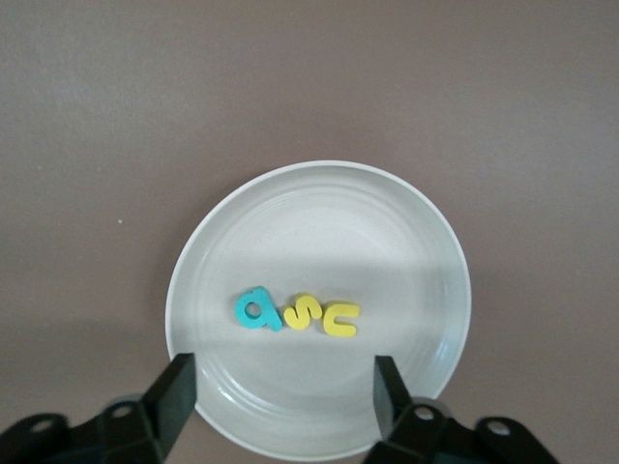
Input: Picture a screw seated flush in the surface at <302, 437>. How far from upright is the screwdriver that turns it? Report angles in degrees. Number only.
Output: 29
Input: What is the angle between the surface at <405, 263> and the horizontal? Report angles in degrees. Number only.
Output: 11
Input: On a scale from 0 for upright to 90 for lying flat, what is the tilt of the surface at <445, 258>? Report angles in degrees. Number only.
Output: 48
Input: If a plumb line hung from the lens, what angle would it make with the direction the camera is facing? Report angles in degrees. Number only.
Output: 12
